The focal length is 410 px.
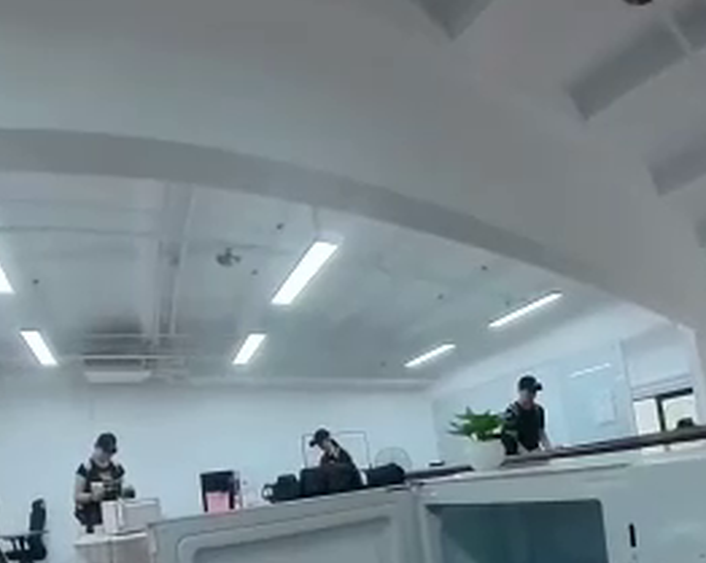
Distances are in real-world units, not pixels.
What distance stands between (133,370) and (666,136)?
6.814 meters

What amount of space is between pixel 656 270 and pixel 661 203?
1.136 meters

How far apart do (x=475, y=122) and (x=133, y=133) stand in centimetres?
173.6

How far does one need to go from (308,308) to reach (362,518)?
5129 millimetres

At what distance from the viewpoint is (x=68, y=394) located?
16.833ft

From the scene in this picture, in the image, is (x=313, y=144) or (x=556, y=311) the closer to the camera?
(x=313, y=144)

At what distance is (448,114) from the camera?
2.254 m

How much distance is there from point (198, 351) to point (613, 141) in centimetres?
547.2

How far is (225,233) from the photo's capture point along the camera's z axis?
13.668 feet

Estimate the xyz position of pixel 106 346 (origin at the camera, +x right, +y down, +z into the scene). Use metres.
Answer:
(-3.446, 0.688, 5.488)

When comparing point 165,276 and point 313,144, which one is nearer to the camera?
point 313,144

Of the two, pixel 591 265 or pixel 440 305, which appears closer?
pixel 591 265

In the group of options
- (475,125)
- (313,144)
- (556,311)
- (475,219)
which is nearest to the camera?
(313,144)

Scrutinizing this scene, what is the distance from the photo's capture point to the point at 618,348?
4.394m

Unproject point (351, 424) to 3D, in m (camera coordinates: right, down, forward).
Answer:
(-0.062, 2.026, 5.695)

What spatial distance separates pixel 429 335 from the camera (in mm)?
6113

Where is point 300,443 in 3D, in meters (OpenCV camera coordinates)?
(-0.820, 2.259, 5.604)

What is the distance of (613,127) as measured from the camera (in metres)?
3.292

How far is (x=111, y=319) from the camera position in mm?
5270

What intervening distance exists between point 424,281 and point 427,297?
1.335ft

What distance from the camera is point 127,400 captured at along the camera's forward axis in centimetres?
533.6

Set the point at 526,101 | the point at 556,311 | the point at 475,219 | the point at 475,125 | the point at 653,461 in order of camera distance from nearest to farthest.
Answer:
the point at 653,461, the point at 475,219, the point at 475,125, the point at 526,101, the point at 556,311

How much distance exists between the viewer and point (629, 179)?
11.023 ft
